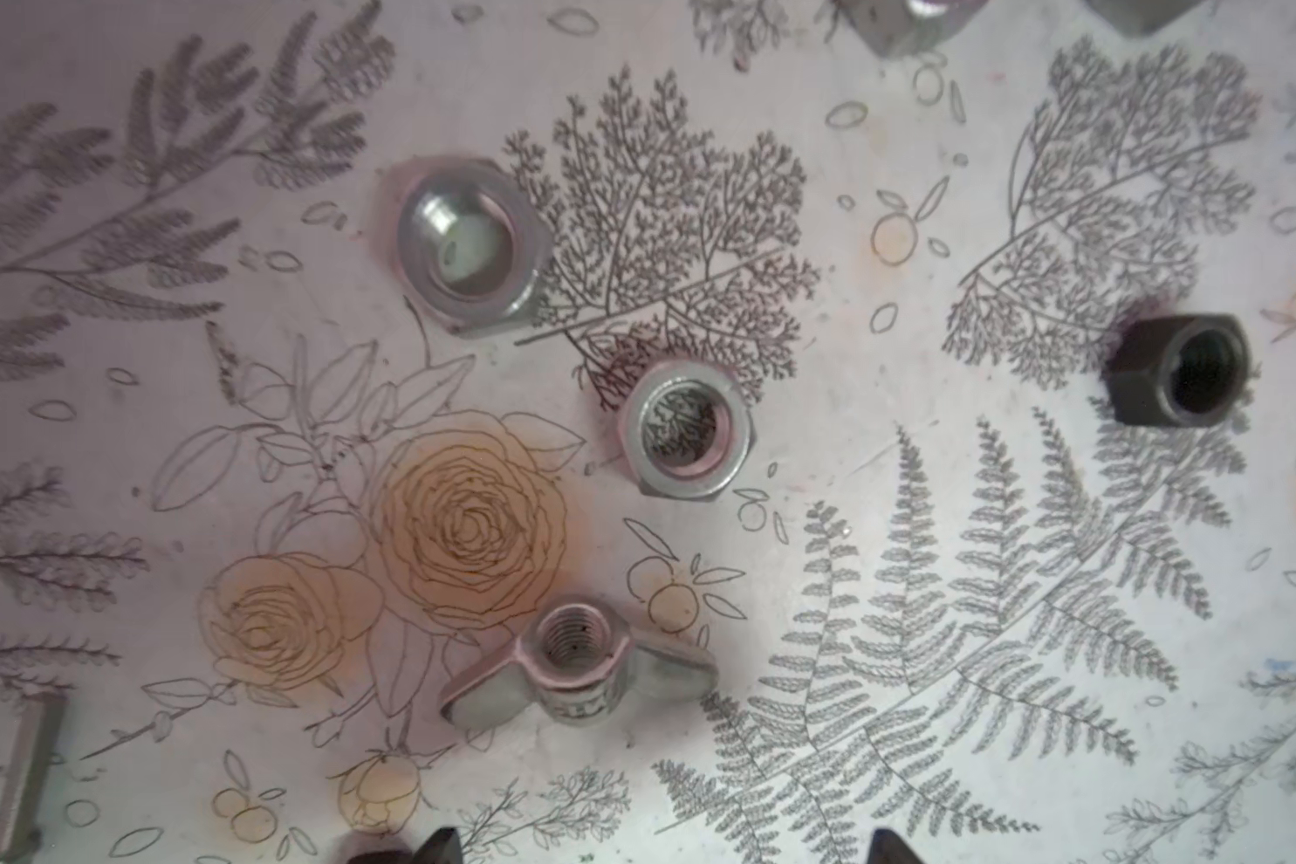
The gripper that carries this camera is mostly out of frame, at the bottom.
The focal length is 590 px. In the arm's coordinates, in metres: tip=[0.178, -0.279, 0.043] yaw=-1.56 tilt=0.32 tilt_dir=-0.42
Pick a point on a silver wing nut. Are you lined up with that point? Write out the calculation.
Silver wing nut: pixel (572, 665)
Going straight down, the gripper lands at: (652, 736)
Error right in the picture ≈ -0.016 m
Error up in the picture ≈ 0.021 m
Picture right, in the arm's axes = (cos(yaw), sin(yaw)) = (cos(-1.56), sin(-1.56)) = (0.011, -1.000)
Picture up, in the arm's axes = (-sin(yaw), cos(yaw)) = (1.000, 0.011)
Move = error right * picture right + error up * picture up = -0.016 * (0.011, -1.000) + 0.021 * (1.000, 0.011) = (0.021, 0.016) m
New position = tip + move = (0.178, -0.279) + (0.021, 0.016) = (0.199, -0.263) m
Length of the move = sqrt(0.021^2 + 0.016^2) = 0.026 m
Lined up (within 0.02 m)? 0.026 >= 0.02, so no
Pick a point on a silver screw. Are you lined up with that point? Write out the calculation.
Silver screw: pixel (20, 789)
Going straight down, the gripper lands at: (652, 736)
Error right in the picture ≈ -0.121 m
Error up in the picture ≈ 0.000 m
Picture right, in the arm's axes = (cos(yaw), sin(yaw)) = (cos(-1.56), sin(-1.56)) = (0.011, -1.000)
Picture up, in the arm's axes = (-sin(yaw), cos(yaw)) = (1.000, 0.011)
Move = error right * picture right + error up * picture up = -0.121 * (0.011, -1.000) + 0.000 * (1.000, 0.011) = (-0.001, 0.121) m
New position = tip + move = (0.178, -0.279) + (-0.001, 0.121) = (0.177, -0.158) m
Length of the move = sqrt((-0.001)^2 + 0.121^2) = 0.121 m
Lined up (within 0.02 m)? 0.121 >= 0.02, so no
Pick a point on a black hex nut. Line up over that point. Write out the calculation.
Black hex nut: pixel (1181, 365)
Going straight down, the gripper lands at: (652, 736)
Error right in the picture ≈ 0.108 m
Error up in the picture ≈ 0.074 m
Picture right, in the arm's axes = (cos(yaw), sin(yaw)) = (cos(-1.56), sin(-1.56)) = (0.011, -1.000)
Picture up, in the arm's axes = (-sin(yaw), cos(yaw)) = (1.000, 0.011)
Move = error right * picture right + error up * picture up = 0.108 * (0.011, -1.000) + 0.074 * (1.000, 0.011) = (0.075, -0.107) m
New position = tip + move = (0.178, -0.279) + (0.075, -0.107) = (0.253, -0.386) m
Length of the move = sqrt(0.075^2 + (-0.107)^2) = 0.131 m
Lined up before moving (within 0.02 m)? 0.131 >= 0.02, so no
